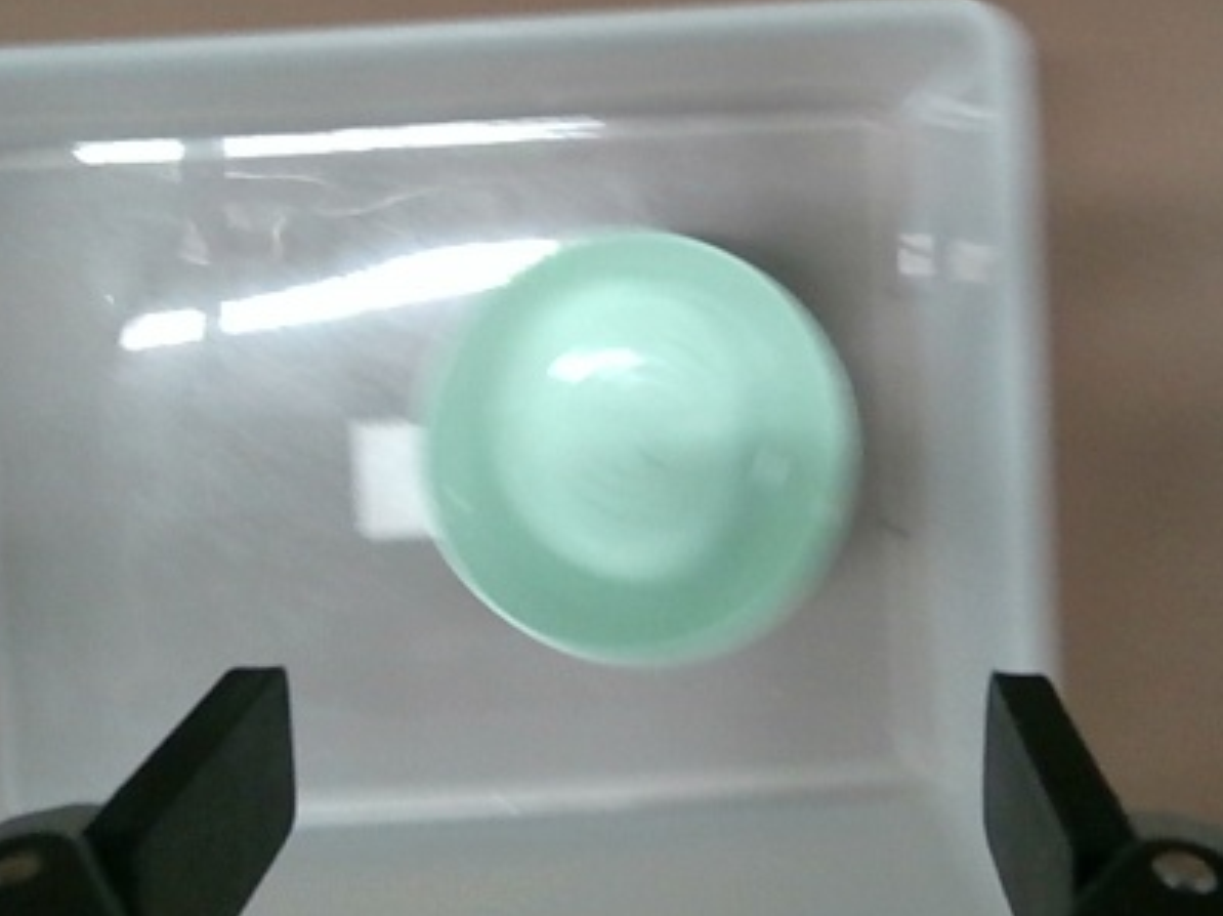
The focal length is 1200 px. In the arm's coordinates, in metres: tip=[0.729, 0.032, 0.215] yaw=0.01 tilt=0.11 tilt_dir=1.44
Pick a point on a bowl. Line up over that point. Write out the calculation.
Bowl: at (637, 444)
Where the gripper would land: (673, 507)
Gap right in the picture ≈ -0.011 m
Gap up in the picture ≈ 0.020 m
Picture right, in the arm's axes = (cos(yaw), sin(yaw)) = (cos(0.01), sin(0.01)) = (1.000, 0.010)
Picture up, in the arm's axes = (-sin(yaw), cos(yaw)) = (-0.010, 1.000)
Move = gap right · picture right + gap up · picture up = -0.011 · (1.000, 0.010) + 0.020 · (-0.010, 1.000) = (-0.011, 0.020) m
Target = tip + move = (0.729, 0.032) + (-0.011, 0.020) = (0.718, 0.052) m
Length of the move = √((-0.011)² + 0.020²) = 0.023 m
Lined up before the move (within 0.02 m)? 0.023 ≥ 0.02, so no
